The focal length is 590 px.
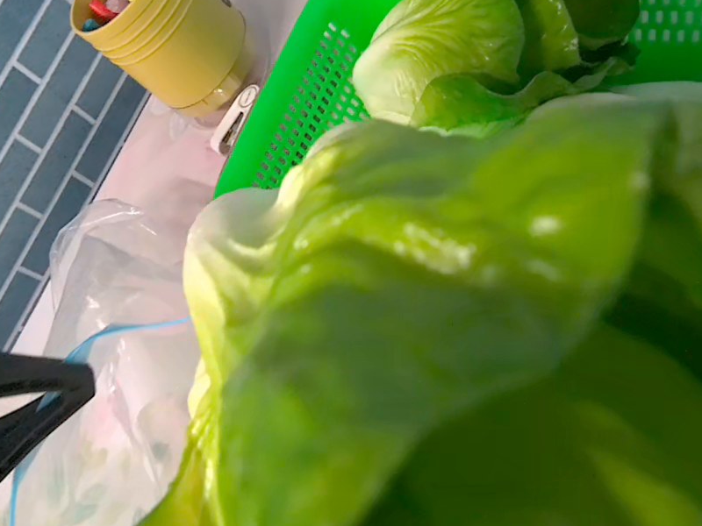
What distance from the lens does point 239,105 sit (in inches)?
21.46

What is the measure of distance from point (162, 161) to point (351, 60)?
0.260 m

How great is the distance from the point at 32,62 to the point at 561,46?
1.812ft

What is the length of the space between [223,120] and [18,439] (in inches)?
14.89

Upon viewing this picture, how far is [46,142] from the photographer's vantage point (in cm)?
64.1

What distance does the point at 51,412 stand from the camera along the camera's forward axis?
0.238m

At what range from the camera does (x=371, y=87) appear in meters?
0.405

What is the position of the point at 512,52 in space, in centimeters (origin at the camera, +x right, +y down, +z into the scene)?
(8.1, -10.2, 31.7)

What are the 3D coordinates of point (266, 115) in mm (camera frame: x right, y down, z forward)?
(-60, -97, 406)

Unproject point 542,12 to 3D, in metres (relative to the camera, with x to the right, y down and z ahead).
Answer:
(0.096, -0.120, 0.316)

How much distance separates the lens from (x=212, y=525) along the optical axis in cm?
8.7

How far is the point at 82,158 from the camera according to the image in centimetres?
68.4

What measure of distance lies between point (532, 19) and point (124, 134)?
556 millimetres

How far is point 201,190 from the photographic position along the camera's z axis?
1.825 ft

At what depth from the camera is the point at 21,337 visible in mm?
616

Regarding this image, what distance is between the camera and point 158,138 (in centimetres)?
62.7

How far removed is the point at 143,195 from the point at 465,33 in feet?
1.304
